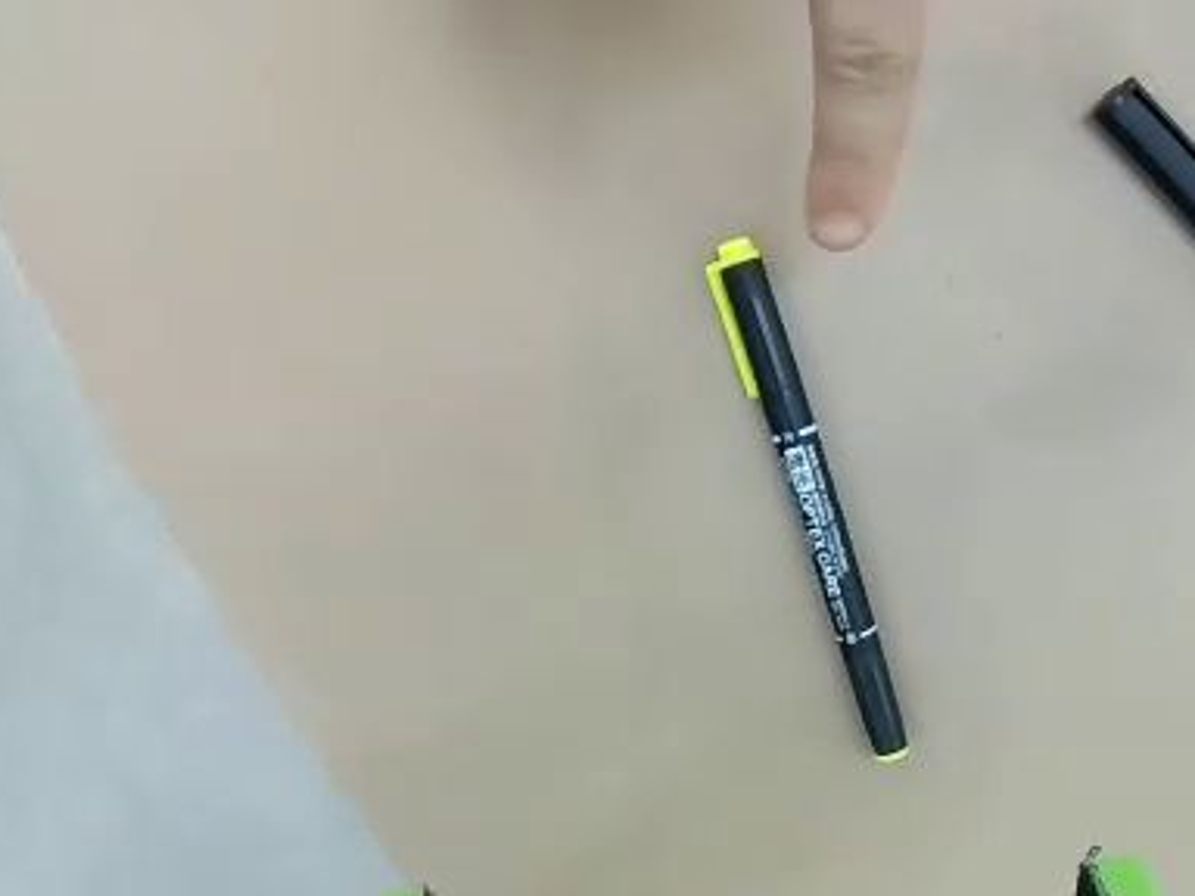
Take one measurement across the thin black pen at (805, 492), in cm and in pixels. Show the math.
Actual span ≈ 13.4 cm
Endpoints: (725, 241), (891, 759)
Span in the image = √((891 - 725)² + (759 - 241)²) = 544 px
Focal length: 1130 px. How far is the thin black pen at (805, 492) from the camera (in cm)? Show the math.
Distance from the camera = focal length · actual span / span in the image = 1130 · 13.4 / 544 = 27.8 cm
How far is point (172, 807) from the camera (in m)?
1.178
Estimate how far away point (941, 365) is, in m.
0.271
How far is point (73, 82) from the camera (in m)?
0.251
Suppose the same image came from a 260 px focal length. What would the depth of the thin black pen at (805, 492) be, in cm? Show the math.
Distance from the camera = focal length · actual span / span in the image = 260 · 13.4 / 544 = 6.4 cm
